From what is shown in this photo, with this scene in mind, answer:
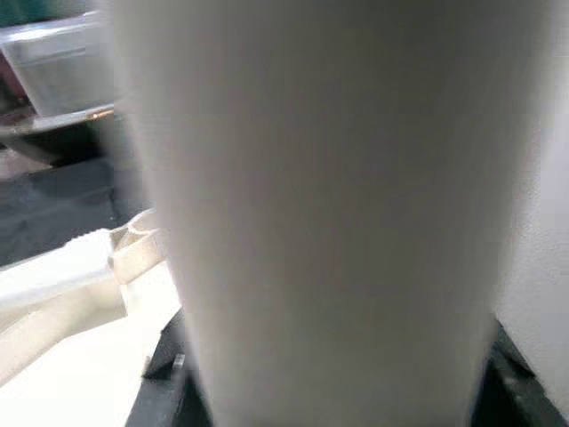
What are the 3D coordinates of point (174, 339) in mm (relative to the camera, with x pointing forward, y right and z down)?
(70, -22, 25)

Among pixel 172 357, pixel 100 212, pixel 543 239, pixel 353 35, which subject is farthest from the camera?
pixel 100 212

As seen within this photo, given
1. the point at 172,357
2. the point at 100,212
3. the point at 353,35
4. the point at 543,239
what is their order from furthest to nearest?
the point at 100,212
the point at 543,239
the point at 172,357
the point at 353,35

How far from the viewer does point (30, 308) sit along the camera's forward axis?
253 millimetres

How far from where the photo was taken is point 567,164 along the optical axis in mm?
180

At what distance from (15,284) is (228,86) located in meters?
0.290

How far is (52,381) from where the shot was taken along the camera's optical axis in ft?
0.740

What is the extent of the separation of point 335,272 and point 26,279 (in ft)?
0.941

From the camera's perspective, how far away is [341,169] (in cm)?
4.4

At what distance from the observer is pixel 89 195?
20.00 inches

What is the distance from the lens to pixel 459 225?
4.8 centimetres

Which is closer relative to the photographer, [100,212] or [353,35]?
[353,35]

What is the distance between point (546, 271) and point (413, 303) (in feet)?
0.692

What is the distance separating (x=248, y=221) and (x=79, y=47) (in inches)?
26.10

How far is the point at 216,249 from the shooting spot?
51 millimetres

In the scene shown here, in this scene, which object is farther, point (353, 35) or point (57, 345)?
point (57, 345)

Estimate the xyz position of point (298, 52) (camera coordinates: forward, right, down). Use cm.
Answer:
(3.9, 0.1, -1.7)

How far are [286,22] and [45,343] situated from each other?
295 millimetres

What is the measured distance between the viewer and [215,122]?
0.143 feet

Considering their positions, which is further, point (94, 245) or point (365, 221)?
point (94, 245)

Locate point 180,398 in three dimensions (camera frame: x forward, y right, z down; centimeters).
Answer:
(6.1, -1.8, 3.2)

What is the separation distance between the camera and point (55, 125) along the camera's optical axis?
0.573 meters

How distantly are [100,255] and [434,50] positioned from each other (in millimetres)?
285
